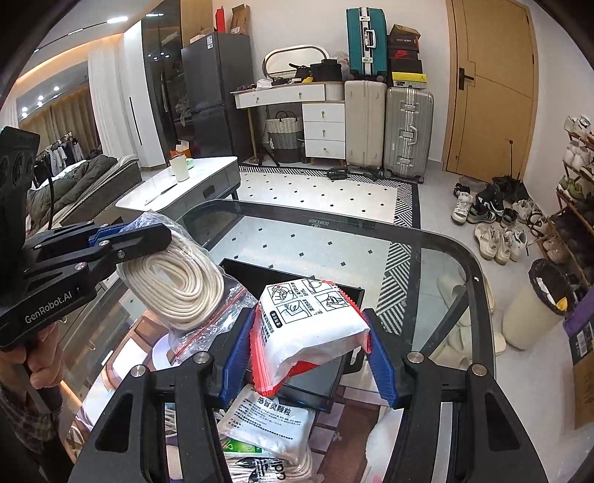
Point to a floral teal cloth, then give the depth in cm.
I don't see any floral teal cloth in this image.

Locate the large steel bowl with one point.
No large steel bowl in view, so I can't say.

Find a white-and-red packet and give the pixel.
<308, 320>

